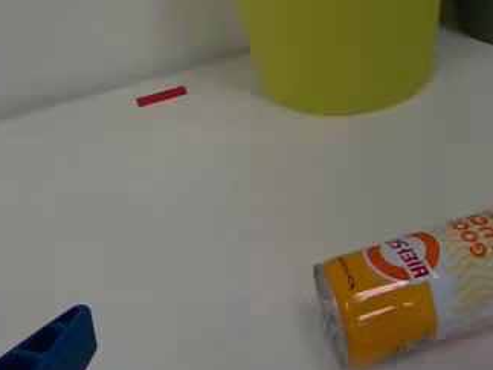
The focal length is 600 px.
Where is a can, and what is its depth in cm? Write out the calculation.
Pixel: (467, 274)
Endpoints: (439, 228), (472, 329)
Apparent size = sqrt((472 - 439)**2 + (329 - 228)**2) = 106 px
Physical size ~ 5.1 cm
Distance = focal length * physical size / apparent size = 600 * 5.1 / 106 = 28.9 cm
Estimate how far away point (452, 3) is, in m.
0.606
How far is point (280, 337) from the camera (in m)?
0.316
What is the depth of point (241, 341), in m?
0.317
